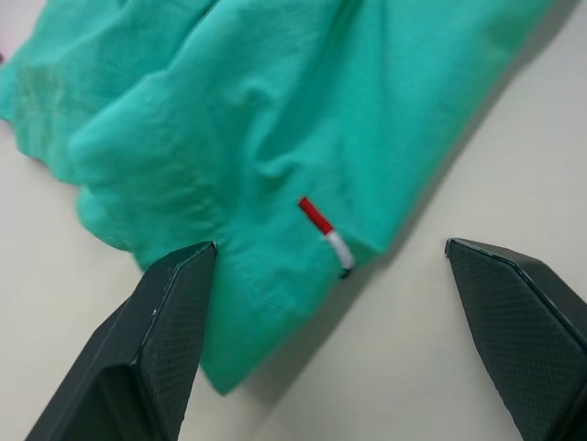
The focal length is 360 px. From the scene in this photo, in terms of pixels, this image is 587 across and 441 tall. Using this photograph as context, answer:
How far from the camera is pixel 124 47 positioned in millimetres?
117

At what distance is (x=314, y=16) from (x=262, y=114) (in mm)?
33

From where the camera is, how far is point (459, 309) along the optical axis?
0.096 metres

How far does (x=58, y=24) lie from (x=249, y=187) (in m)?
0.112

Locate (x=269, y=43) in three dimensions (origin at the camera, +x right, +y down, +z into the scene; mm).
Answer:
(-6, -49, 100)

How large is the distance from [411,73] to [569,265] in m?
0.064

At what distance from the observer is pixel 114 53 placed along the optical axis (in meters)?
0.117

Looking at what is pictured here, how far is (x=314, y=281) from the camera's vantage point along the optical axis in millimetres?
96

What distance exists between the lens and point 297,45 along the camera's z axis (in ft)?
0.339

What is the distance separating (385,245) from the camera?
0.325 feet

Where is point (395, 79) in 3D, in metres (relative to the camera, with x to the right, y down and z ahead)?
(0.029, -0.038, 0.100)

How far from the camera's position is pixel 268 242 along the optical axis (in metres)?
0.098

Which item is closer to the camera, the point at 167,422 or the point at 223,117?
the point at 167,422

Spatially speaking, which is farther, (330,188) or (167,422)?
(330,188)

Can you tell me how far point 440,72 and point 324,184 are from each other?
0.138 ft

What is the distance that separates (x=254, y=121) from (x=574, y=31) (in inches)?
3.65

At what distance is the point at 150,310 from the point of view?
6.4 centimetres

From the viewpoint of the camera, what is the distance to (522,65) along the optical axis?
0.337ft

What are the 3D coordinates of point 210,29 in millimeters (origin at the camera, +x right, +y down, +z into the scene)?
(-21, -49, 94)

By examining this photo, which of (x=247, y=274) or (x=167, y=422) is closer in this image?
(x=167, y=422)

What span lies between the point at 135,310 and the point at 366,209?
0.203 ft
